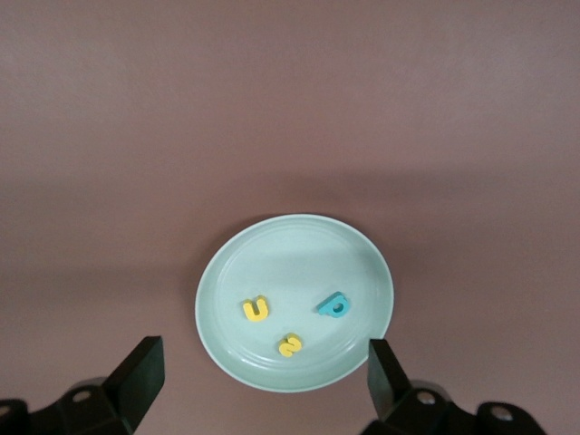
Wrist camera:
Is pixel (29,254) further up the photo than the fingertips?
Yes.
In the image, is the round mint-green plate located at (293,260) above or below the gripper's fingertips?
Above.
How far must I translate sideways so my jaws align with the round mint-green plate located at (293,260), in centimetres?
Right by 1.4 cm.
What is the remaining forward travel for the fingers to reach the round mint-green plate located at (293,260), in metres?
Approximately 0.191 m.
